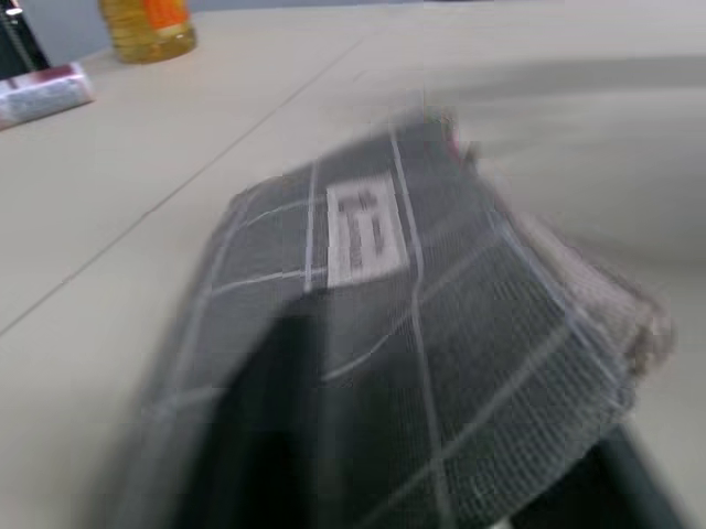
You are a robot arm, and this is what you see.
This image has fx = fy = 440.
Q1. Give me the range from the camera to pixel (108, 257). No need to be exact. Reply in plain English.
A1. Pixel (108, 257) is at a depth of 23 centimeters.

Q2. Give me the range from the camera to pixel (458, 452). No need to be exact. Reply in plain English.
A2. Pixel (458, 452) is at a depth of 6 centimeters.

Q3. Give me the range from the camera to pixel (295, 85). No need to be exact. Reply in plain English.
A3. Pixel (295, 85) is at a depth of 40 centimeters.

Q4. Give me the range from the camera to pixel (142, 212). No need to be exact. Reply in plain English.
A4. Pixel (142, 212) is at a depth of 26 centimeters.

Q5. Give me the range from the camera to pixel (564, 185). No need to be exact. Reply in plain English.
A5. Pixel (564, 185) is at a depth of 21 centimeters.

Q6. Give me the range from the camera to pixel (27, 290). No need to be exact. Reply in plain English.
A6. Pixel (27, 290) is at a depth of 22 centimeters.

